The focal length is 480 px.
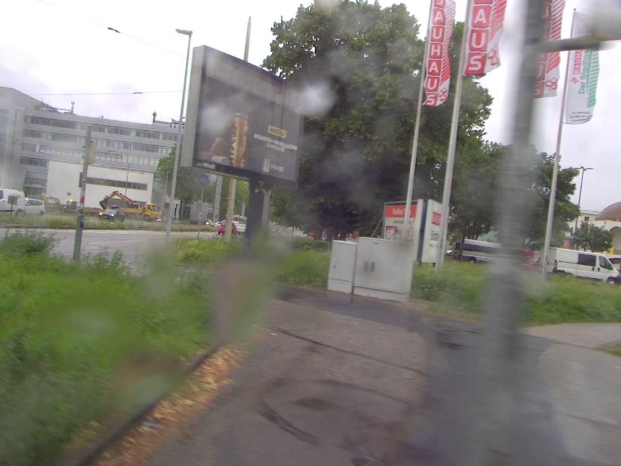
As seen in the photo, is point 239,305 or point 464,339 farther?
point 464,339

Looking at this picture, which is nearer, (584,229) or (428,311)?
(428,311)

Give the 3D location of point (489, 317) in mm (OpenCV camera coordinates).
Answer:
(3842, 1752, 10151)

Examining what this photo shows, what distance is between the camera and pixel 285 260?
14457 millimetres

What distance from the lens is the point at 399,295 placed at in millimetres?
10423

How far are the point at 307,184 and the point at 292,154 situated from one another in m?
27.7

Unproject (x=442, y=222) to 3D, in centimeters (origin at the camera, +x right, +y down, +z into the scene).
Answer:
(404, -33, 1461)

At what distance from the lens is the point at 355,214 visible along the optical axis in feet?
141

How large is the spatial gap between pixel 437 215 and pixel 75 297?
41.0 ft

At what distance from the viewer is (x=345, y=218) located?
4242 cm

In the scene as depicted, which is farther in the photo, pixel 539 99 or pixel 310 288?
pixel 310 288

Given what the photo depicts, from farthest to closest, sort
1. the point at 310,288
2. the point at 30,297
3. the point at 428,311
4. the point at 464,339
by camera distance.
the point at 310,288 > the point at 428,311 > the point at 464,339 > the point at 30,297

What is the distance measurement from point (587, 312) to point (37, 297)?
1086 centimetres

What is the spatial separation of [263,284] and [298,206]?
99.1 feet

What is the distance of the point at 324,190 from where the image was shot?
42764mm

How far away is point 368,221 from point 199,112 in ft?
94.9

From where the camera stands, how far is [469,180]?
33148 mm

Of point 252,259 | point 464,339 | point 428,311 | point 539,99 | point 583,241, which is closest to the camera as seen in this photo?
point 539,99

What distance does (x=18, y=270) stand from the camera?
24.1 ft

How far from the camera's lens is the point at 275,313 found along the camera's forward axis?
26.0ft

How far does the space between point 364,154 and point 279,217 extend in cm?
1384

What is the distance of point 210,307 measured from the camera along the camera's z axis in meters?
5.62

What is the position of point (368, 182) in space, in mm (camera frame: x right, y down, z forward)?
(4849, -4081, 40318)
